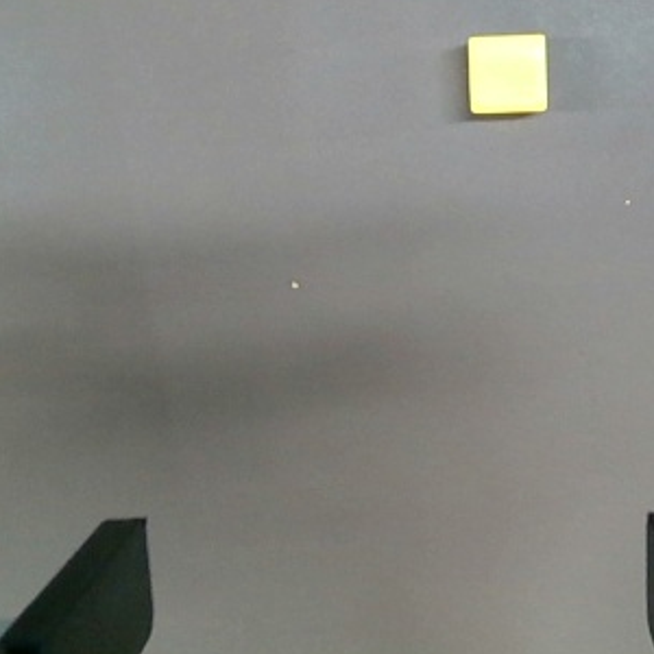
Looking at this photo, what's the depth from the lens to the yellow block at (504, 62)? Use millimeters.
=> Its depth is about 545 millimeters.
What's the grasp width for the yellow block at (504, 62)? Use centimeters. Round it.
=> Just about 5 centimeters.
